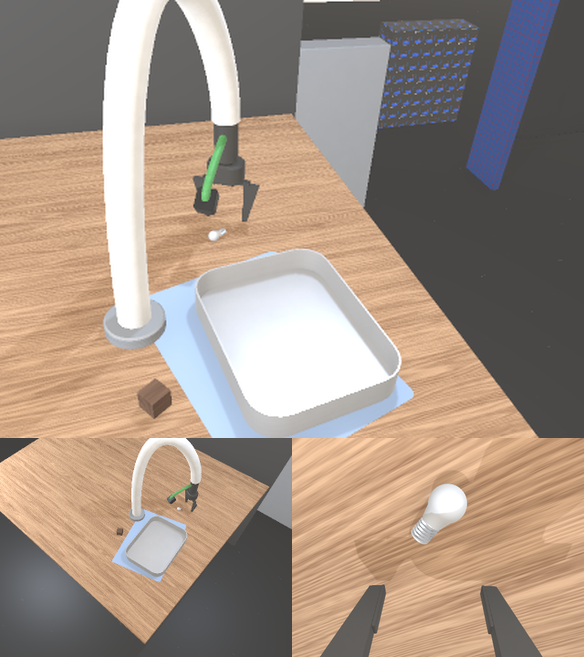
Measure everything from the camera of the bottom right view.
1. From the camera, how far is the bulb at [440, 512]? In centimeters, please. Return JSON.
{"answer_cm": 10.4}
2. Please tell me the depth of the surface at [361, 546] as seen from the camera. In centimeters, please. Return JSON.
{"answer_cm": 13.9}
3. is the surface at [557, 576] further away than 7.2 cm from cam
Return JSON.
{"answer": true}
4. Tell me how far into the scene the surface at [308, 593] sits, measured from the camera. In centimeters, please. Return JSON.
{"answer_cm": 16.4}
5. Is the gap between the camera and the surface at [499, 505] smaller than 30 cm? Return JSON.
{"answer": true}
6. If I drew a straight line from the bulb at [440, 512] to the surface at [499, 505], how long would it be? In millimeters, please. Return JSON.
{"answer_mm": 38}
